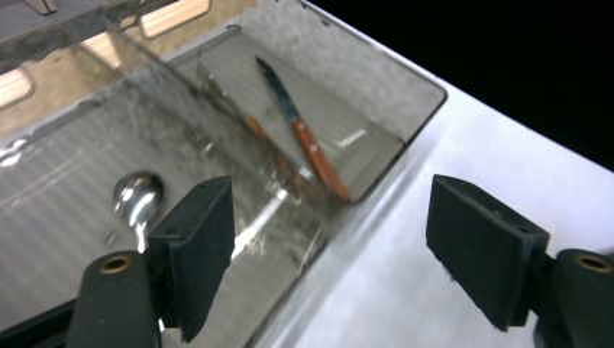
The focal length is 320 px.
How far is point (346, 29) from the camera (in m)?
0.29
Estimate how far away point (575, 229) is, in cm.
30.6
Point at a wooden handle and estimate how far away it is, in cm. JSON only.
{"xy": [320, 164], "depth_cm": 28.8}
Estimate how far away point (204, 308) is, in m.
0.08
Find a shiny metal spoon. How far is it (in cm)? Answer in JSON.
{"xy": [139, 187], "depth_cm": 24.9}
